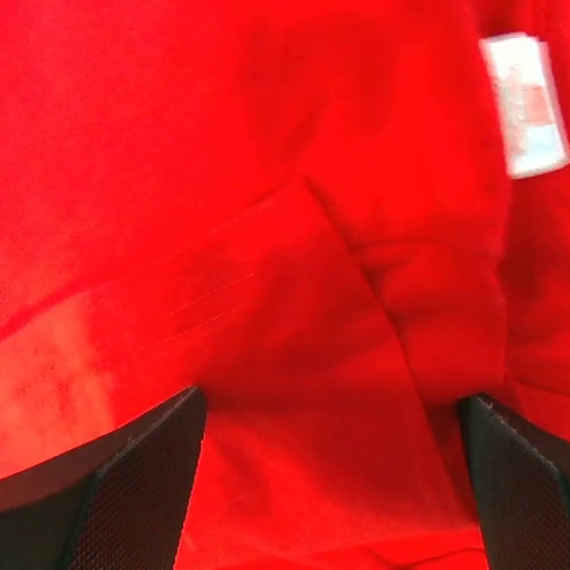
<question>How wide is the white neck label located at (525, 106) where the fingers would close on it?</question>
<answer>Around 1.2cm, I'd say.</answer>
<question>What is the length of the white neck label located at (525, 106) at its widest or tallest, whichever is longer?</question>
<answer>Estimated 2.9cm.</answer>
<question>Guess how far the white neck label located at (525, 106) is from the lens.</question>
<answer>About 11.3cm.</answer>
